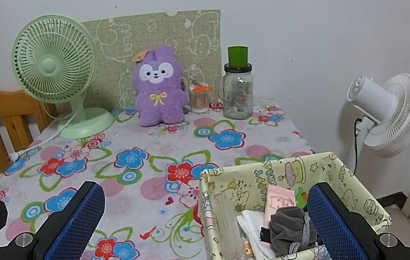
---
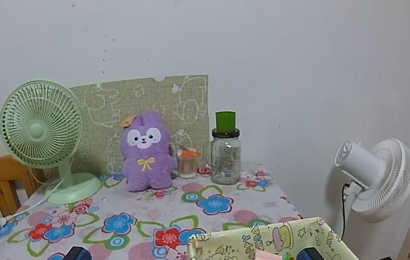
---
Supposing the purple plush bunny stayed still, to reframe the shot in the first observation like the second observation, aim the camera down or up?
up
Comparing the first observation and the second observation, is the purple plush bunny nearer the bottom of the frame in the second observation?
yes
